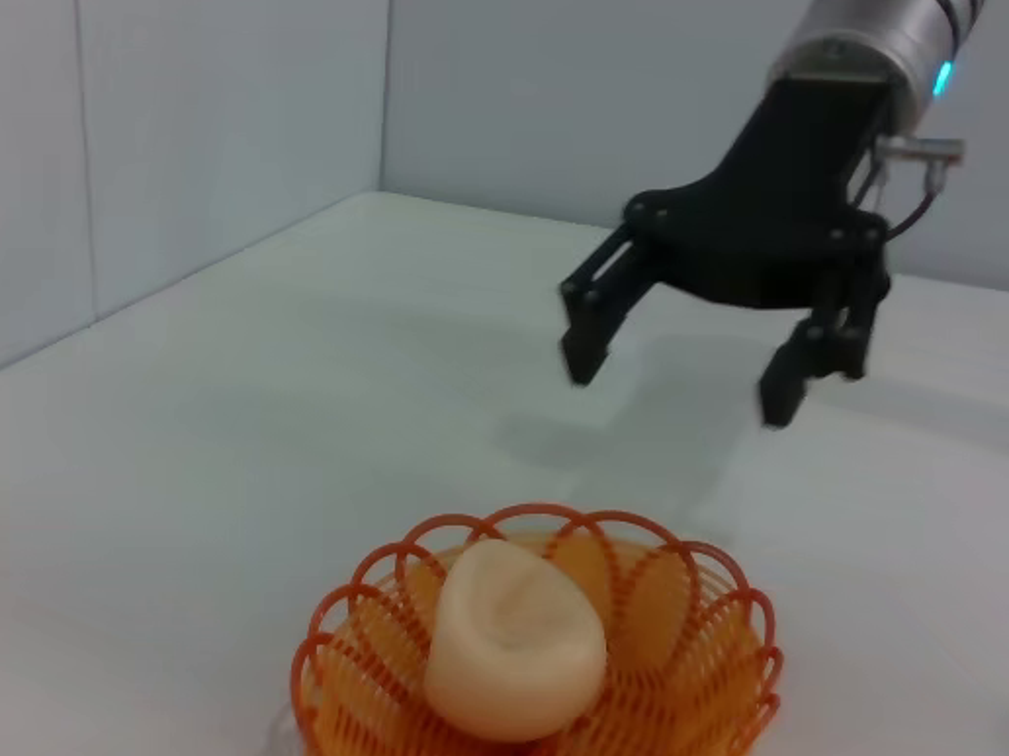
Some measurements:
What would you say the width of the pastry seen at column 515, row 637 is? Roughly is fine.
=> 5 centimeters
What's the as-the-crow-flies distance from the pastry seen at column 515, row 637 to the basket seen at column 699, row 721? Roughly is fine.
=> 6 centimeters
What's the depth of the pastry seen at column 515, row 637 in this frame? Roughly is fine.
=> 35 centimeters
